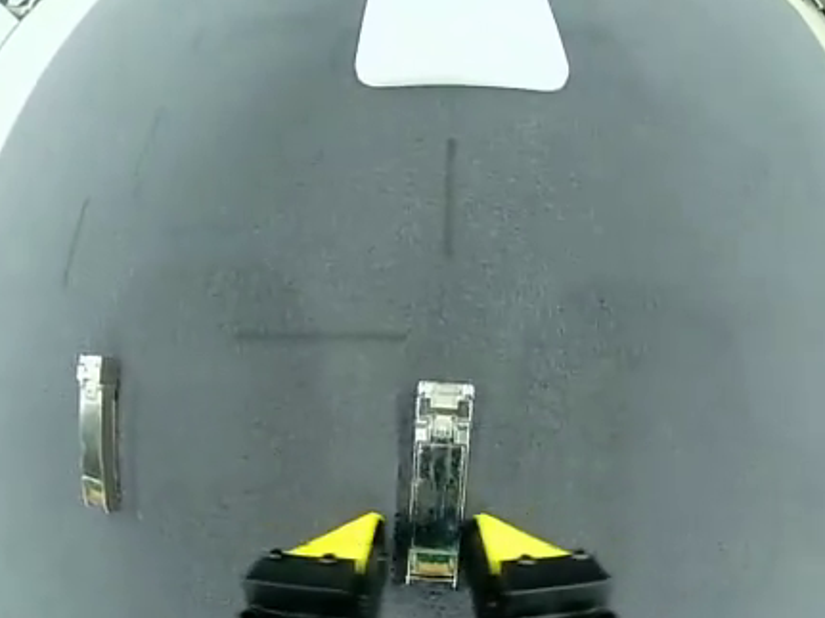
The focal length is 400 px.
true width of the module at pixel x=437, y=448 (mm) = 16
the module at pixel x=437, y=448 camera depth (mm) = 107
